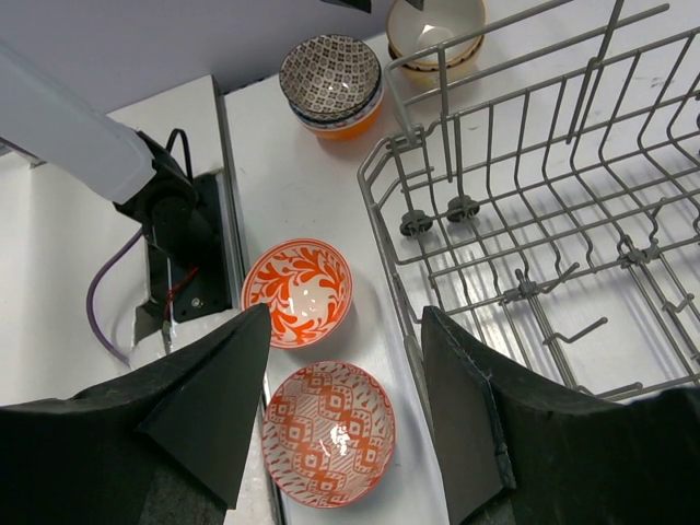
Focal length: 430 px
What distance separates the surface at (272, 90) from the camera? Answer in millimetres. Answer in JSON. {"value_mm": 635}
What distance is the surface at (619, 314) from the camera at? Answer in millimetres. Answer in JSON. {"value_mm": 398}
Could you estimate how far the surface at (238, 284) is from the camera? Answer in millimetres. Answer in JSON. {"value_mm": 507}
